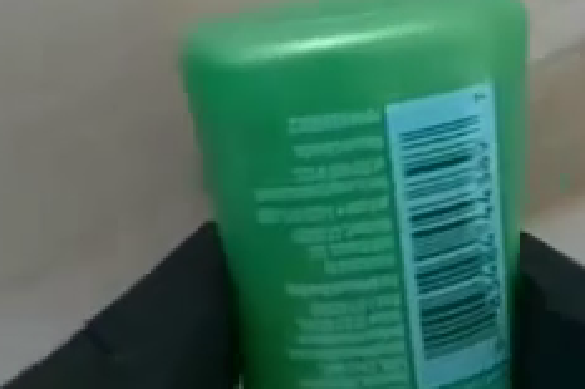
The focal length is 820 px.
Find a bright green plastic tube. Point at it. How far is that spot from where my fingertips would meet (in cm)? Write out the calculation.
Where the fingertips would meet: at (359, 272), depth ~ 11.0 cm
Bright green plastic tube: at (370, 224), depth ~ 7.9 cm
Ahead = object depth - fingertip depth = 7.9 - 11.0 = -3.1 cm
Right of the fingertips ~ -0.2 cm
Down from the fingertips ~ -1.0 cm
Total distance = sqrt(ahead**2 + right**2 + down**2) = sqrt((-3.1)**2 + (-0.2)**2 + (-1.0)**2) = 3.3 cm
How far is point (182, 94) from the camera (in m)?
0.091
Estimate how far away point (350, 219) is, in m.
0.079
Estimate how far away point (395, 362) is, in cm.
8.2
